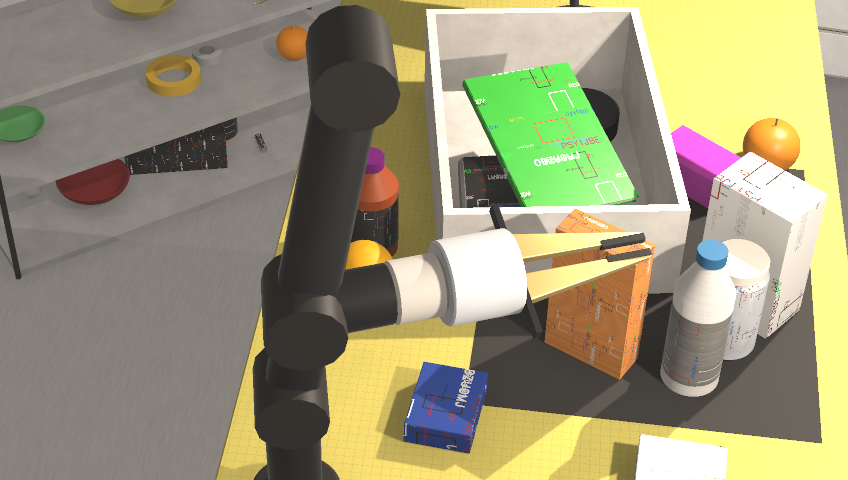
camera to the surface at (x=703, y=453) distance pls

1.55 metres.

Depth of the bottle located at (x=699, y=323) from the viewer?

1.58 metres.

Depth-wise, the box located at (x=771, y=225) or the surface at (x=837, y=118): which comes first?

The box located at (x=771, y=225).

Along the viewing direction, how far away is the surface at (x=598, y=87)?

2.03 metres.

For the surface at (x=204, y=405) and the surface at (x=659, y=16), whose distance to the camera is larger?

The surface at (x=204, y=405).

